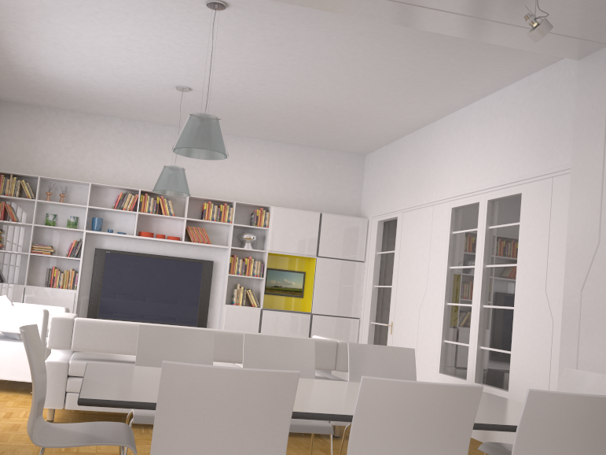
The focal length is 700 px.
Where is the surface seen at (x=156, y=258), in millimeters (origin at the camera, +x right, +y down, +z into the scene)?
(-2067, 436, 9703)

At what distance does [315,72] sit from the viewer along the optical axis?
7.18 meters

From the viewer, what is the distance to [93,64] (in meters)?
7.53

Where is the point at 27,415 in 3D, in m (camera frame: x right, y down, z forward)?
(-2.29, 1.56, 5.69)

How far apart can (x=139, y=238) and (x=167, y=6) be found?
442 centimetres

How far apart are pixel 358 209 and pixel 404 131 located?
1877 millimetres

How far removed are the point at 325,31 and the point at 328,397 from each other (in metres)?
3.72

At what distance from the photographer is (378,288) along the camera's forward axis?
10.1m

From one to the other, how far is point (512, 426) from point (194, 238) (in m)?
7.12

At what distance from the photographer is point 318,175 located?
419 inches

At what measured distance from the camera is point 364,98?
311 inches

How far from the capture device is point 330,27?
599cm

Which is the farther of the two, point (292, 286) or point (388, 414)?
point (292, 286)

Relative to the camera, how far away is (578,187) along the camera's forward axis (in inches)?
220

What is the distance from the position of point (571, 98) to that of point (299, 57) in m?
2.48

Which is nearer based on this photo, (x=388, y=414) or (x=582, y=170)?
(x=388, y=414)

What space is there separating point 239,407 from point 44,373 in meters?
1.42

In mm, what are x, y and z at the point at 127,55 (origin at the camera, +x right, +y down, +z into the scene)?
(-1809, -1772, 7134)

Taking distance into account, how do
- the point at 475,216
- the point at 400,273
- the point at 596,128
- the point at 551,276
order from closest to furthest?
the point at 596,128
the point at 551,276
the point at 475,216
the point at 400,273

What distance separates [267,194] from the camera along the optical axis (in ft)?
34.1

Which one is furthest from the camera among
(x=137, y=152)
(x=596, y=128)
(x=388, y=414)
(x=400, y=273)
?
(x=137, y=152)

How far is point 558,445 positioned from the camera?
2690 mm
